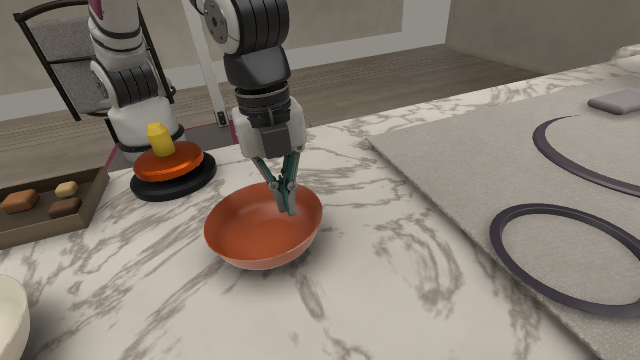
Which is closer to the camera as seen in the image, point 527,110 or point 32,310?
point 32,310

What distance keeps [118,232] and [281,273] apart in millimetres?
325

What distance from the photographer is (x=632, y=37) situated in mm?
2899

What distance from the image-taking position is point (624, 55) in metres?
1.162

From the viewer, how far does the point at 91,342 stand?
372 mm

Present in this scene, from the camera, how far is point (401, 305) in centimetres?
37.8

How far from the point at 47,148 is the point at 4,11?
3.371m

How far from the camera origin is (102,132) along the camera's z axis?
342.6 cm

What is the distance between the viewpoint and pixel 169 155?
62.7 centimetres

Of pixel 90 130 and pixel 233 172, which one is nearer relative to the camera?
pixel 233 172

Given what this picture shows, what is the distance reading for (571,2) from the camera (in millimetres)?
3306

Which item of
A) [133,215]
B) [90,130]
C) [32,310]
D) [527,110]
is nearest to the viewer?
[32,310]

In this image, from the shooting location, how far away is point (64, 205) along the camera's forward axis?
55.8 cm

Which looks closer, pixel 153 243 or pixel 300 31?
pixel 153 243

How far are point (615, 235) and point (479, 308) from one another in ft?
0.758

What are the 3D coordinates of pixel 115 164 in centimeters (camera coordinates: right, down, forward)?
(-53.8, -4.1, 79.0)

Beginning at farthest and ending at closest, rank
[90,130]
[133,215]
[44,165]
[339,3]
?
[339,3] → [90,130] → [44,165] → [133,215]

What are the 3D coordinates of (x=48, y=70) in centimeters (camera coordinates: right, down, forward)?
(-137.0, -55.2, 151.4)

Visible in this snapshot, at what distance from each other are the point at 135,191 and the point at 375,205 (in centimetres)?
47.8

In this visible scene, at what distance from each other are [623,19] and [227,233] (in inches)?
168.76

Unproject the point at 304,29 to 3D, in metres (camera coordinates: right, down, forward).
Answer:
(-0.320, -3.106, 6.194)

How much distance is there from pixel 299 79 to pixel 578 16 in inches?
132.38

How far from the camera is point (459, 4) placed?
15.622 ft
